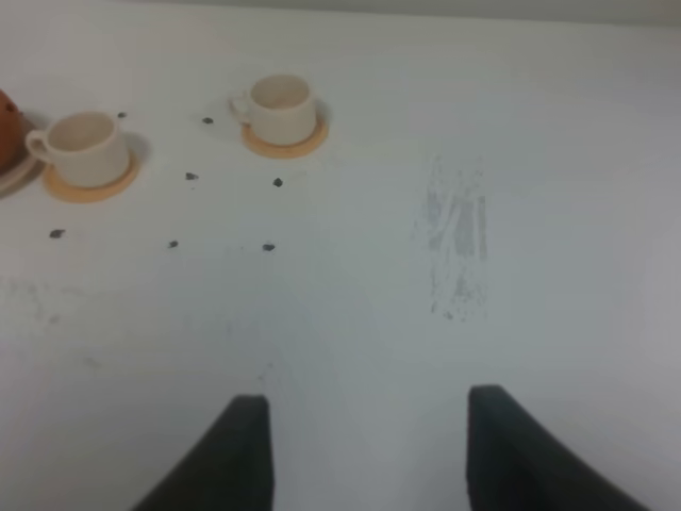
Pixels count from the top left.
camera depth of the spot at pixel <164, 470> ... 34.8 cm
the spot at pixel <175, 353> depth from viewpoint ... 39.9 cm
the spot at pixel <658, 479> range from camera ... 33.7 cm
true distance the spot at pixel <185, 47> to the spot at pixel <175, 353> ... 38.0 cm
3D dist the spot at pixel <548, 28> to the spot at pixel <379, 212> ... 32.7 cm
the spot at pixel <164, 470> → the spot at pixel <658, 479> length ... 26.0 cm
farther one between the spot at pixel <379, 212> and the spot at pixel <548, 28> ... The spot at pixel <548, 28>
